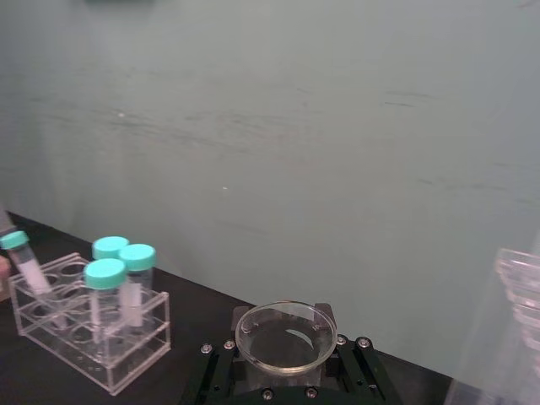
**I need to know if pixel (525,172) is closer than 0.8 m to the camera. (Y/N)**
Y

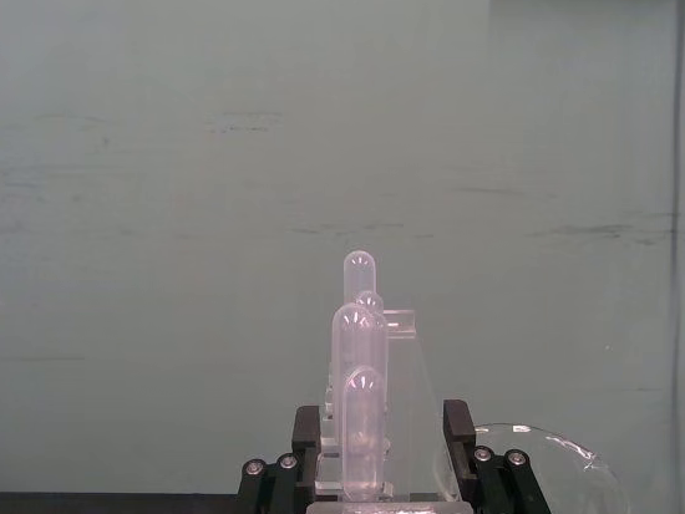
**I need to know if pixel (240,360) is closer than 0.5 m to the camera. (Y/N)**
N

